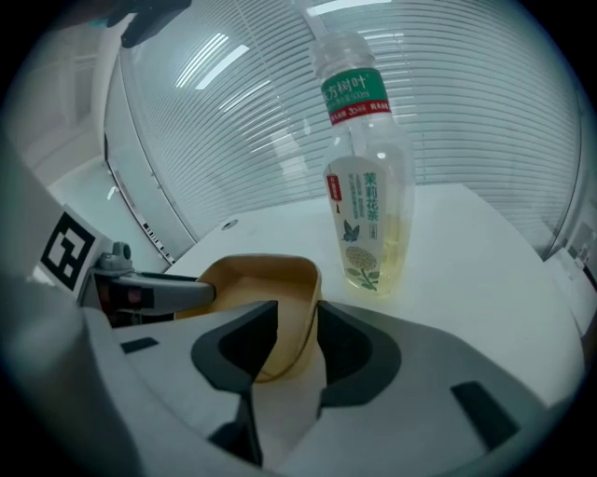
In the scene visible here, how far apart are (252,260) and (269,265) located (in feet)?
0.067

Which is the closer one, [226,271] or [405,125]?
[226,271]

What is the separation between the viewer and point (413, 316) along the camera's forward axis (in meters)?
0.106

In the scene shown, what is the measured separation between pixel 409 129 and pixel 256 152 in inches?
17.09

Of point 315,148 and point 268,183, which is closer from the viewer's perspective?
point 315,148

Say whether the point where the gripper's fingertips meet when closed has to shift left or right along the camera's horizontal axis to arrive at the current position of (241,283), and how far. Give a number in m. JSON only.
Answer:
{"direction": "left", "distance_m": 0.062}

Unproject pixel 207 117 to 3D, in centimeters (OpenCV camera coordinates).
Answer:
(-32.5, -42.1, 35.6)

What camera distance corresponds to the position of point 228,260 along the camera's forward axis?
0.149m

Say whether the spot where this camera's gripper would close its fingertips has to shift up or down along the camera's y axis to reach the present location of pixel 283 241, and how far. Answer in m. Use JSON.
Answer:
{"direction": "up", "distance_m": 0.042}

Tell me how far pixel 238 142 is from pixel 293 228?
0.360 m

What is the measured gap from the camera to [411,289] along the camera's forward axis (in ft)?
0.417

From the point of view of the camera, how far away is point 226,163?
1.487 feet

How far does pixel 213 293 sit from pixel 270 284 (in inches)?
2.61

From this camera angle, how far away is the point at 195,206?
65.7 centimetres

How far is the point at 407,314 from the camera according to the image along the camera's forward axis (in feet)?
0.361

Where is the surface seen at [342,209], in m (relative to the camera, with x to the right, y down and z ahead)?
(0.031, -0.020, 0.098)

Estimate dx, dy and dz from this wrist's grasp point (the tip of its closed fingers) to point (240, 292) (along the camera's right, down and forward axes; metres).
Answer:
(-0.062, 0.012, 0.044)

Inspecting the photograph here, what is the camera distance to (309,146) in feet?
1.142

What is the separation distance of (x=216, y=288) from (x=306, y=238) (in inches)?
6.80

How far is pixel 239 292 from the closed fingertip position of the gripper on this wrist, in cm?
7.8

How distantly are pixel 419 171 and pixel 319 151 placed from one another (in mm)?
274

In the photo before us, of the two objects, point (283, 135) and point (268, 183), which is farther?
point (268, 183)

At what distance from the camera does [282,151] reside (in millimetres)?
377

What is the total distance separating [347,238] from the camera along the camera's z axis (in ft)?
0.362

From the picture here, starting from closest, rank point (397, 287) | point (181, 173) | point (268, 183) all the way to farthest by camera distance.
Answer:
point (397, 287), point (268, 183), point (181, 173)

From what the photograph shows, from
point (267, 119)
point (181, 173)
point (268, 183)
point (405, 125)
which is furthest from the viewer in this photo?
point (181, 173)

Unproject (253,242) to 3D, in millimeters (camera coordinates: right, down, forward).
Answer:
(-106, 14, 315)
